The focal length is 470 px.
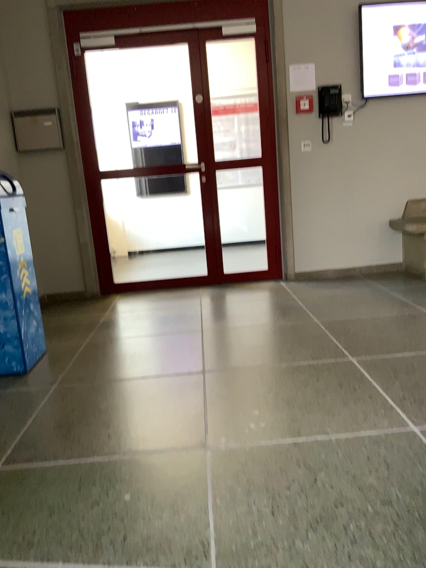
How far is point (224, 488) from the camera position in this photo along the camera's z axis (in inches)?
55.4

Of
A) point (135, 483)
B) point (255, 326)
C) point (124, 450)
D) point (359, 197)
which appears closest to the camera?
point (135, 483)

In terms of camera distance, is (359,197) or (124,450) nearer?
(124,450)

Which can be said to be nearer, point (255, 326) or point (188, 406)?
point (188, 406)

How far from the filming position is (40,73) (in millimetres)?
3918

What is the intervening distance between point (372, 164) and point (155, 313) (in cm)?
229

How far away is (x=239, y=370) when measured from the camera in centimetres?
228

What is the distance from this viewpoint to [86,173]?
13.5ft

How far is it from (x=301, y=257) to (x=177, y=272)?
1143 mm

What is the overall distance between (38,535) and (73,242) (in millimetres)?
3189

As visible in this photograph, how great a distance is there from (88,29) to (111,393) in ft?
10.3

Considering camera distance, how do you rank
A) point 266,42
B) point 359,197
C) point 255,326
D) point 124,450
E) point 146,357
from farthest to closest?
point 359,197 → point 266,42 → point 255,326 → point 146,357 → point 124,450

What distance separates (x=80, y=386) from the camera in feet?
7.34

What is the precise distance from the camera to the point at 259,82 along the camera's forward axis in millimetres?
3965

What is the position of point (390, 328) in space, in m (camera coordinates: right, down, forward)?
(1.02, 0.29, 2.71)

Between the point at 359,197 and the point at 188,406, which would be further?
the point at 359,197

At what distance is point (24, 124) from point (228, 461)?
132 inches

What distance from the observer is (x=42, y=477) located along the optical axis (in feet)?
5.08

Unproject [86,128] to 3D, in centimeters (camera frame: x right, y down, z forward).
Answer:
(-108, -128, 409)

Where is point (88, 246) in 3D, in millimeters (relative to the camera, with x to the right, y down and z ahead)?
(-1084, -277, 4176)

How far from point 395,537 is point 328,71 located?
3706mm

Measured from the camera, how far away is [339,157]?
411 centimetres

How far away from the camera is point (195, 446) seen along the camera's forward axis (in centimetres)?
165
